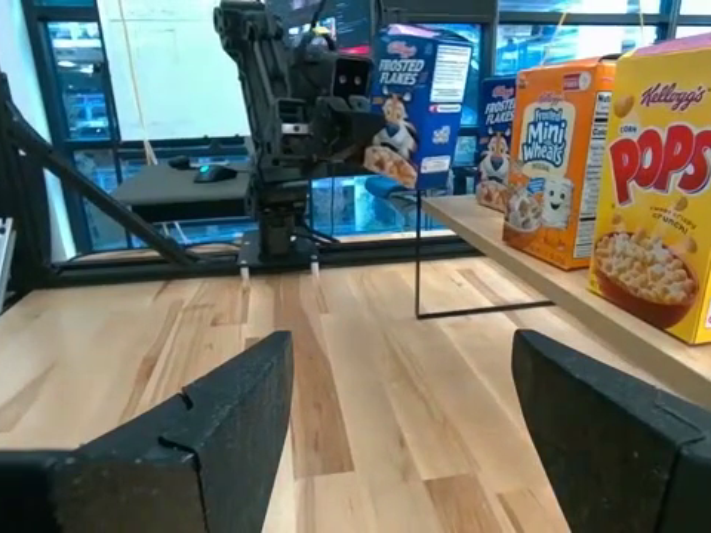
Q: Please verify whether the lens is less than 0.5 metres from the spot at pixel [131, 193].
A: No
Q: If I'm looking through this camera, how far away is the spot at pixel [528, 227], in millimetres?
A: The spot at pixel [528, 227] has a depth from the camera of 327 millimetres.
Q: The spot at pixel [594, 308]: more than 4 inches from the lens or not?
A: Yes
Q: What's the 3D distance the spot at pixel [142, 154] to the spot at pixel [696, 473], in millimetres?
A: The direct distance between the spot at pixel [142, 154] and the spot at pixel [696, 473] works out to 3623 millimetres.
